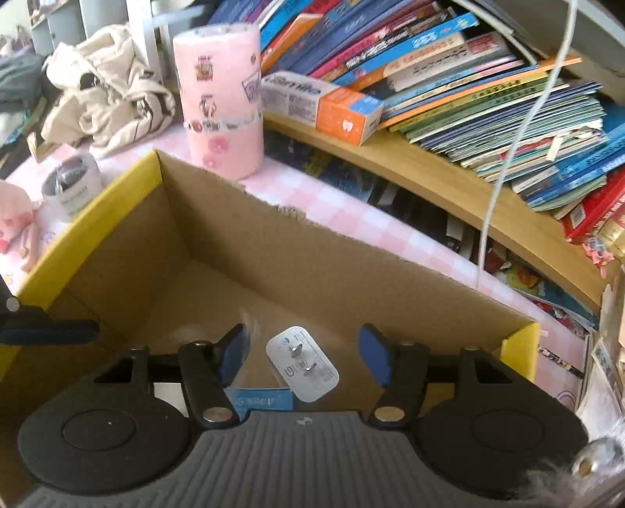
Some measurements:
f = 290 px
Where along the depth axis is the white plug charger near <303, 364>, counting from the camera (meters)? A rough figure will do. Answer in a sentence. The depth of the white plug charger near <303, 364> is 0.21 m.
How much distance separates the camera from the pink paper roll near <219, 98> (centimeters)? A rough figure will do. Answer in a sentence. The depth of the pink paper roll near <219, 98> is 22 cm.
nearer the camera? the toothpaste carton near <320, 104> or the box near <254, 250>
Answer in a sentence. Between the toothpaste carton near <320, 104> and the box near <254, 250>, the one more in the foreground is the box.
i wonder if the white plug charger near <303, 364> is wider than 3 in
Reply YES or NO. NO
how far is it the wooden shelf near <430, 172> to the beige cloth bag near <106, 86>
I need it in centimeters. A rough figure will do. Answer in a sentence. Taking depth into account, the wooden shelf near <430, 172> and the beige cloth bag near <106, 86> are 46 cm apart.
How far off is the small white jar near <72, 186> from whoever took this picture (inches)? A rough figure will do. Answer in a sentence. Looking through the camera, the small white jar near <72, 186> is about 10 in away.
